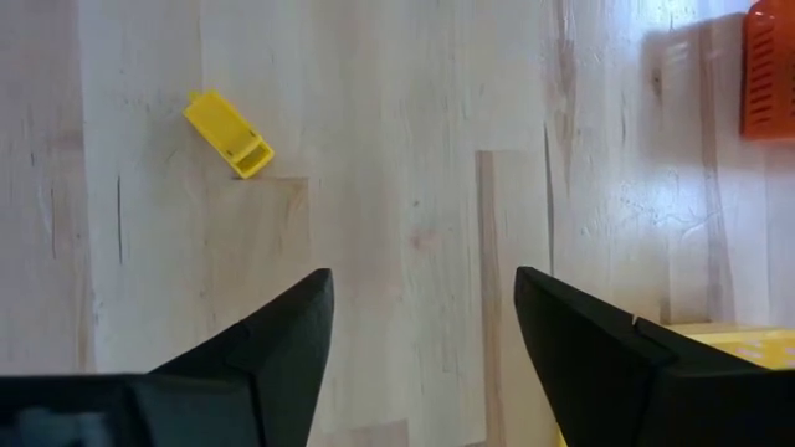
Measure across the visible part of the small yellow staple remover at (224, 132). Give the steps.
Actual size ≈ 1.6 cm
Edge pixels: (212, 144), (242, 117)
Size in pixels = √((242 − 212)² + (144 − 117)²) = 40 px
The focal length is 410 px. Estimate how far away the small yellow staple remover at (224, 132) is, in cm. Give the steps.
Depth = focal length × actual size / size in pixels = 410 × 1.6 / 40 = 16.4 cm
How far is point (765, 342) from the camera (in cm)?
19.2
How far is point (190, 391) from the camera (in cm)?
4.2
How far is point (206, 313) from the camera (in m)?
0.178
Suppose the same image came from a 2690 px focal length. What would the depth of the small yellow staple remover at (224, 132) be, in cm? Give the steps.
Depth = focal length × actual size / size in pixels = 2690 × 1.6 / 40 = 107.6 cm
